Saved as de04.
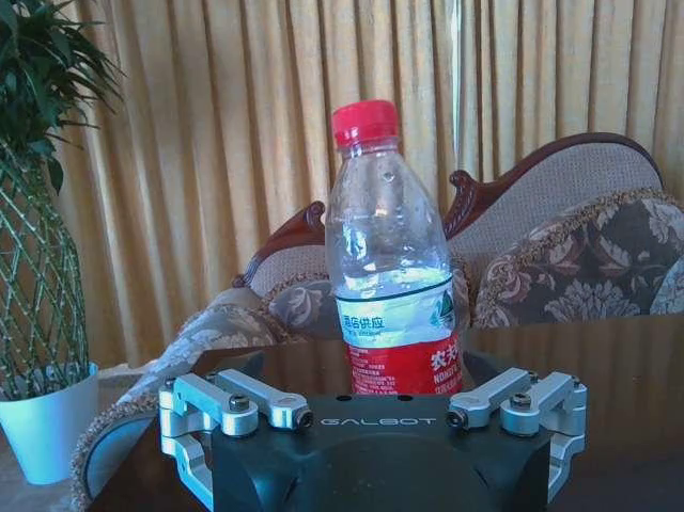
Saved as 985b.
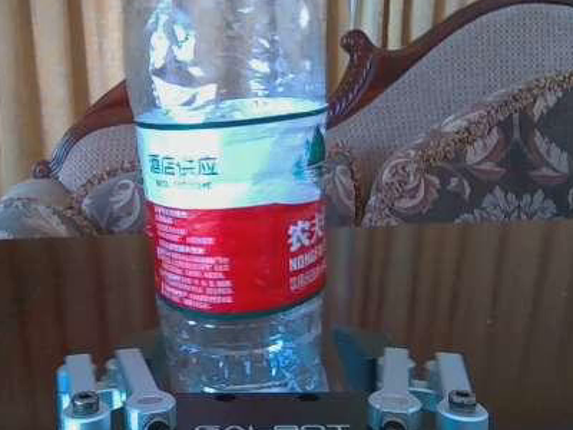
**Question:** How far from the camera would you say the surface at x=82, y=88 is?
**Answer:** 1.99 m

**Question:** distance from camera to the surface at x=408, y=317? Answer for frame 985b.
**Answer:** 0.32 m

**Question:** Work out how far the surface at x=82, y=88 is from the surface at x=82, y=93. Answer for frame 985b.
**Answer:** 0.02 m

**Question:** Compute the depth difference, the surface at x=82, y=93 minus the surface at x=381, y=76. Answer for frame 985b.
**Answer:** 0.36 m

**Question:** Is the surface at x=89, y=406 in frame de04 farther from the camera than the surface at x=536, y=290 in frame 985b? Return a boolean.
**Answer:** True

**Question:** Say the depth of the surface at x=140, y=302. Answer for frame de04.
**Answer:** 2.16 m

